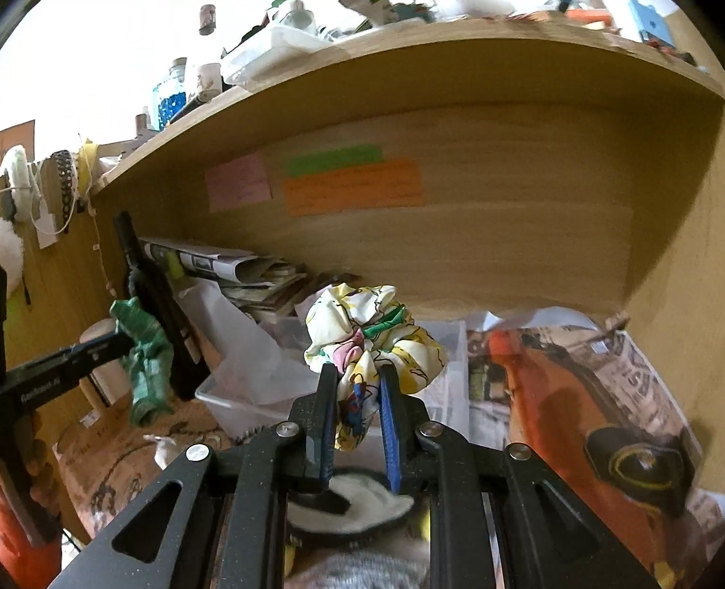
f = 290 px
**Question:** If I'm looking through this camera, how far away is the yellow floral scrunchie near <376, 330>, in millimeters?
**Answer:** 128

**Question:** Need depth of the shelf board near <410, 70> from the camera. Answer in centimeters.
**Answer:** 16.9

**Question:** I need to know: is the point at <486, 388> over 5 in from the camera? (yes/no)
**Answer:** Yes

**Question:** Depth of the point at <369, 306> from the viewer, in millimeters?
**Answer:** 132

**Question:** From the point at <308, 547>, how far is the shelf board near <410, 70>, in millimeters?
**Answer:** 345

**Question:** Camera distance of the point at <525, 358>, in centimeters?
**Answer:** 35.2

